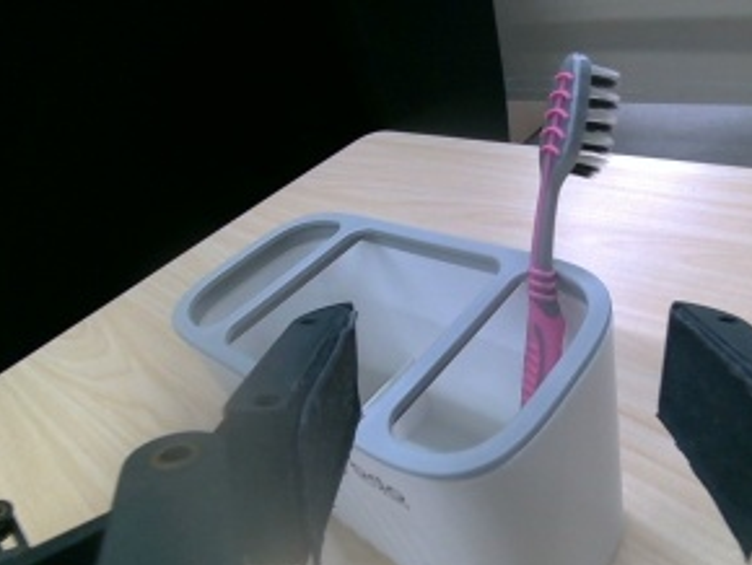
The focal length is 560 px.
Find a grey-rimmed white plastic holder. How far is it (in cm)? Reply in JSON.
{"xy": [522, 498], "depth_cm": 13.7}
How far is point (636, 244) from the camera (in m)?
0.352
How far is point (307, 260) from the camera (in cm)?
20.8
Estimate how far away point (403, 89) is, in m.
1.190
